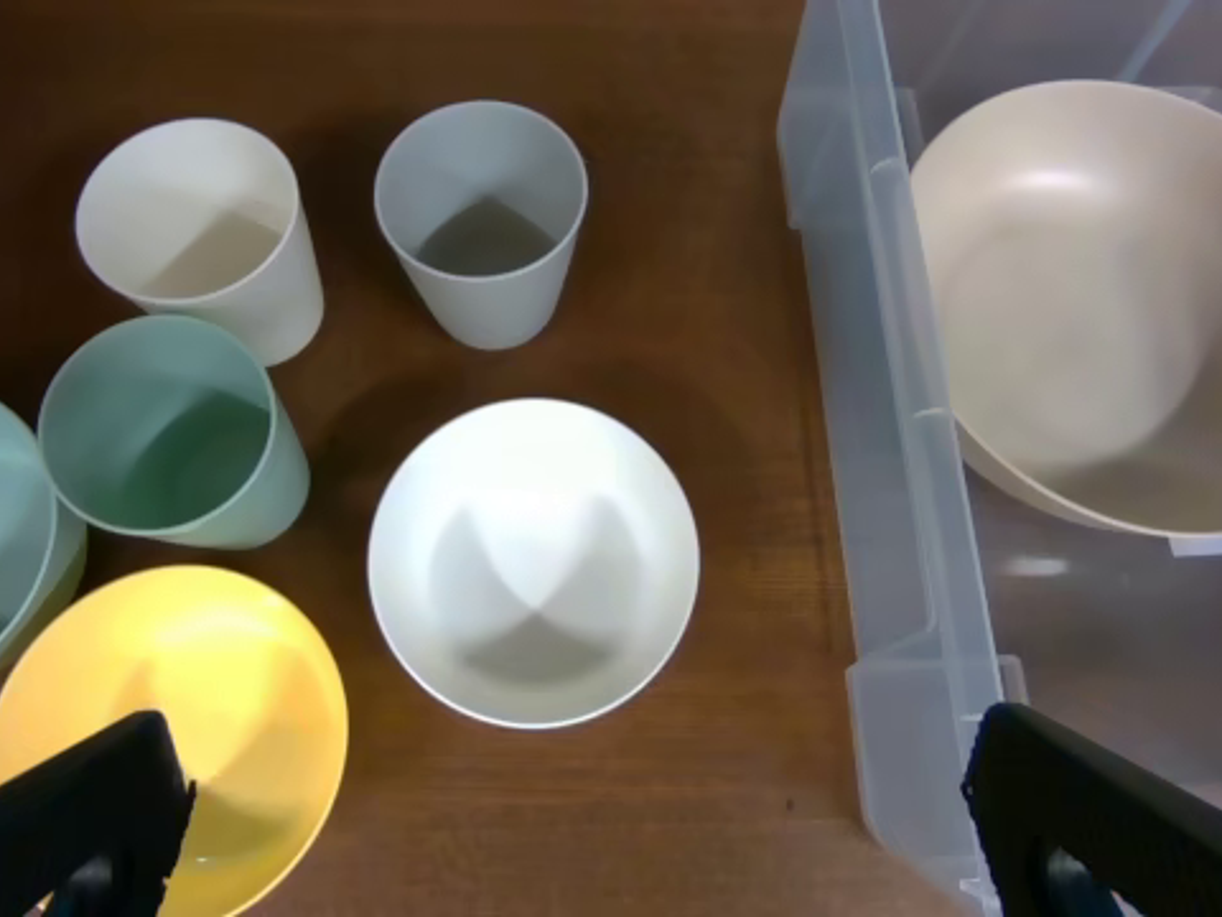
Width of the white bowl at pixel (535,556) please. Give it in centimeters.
12.2 cm
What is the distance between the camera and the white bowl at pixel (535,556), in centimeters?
34.5 cm
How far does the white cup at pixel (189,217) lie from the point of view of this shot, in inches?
13.3 in
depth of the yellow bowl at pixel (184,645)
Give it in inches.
12.8 in
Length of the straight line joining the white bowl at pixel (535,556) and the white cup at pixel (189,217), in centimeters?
19.9 cm
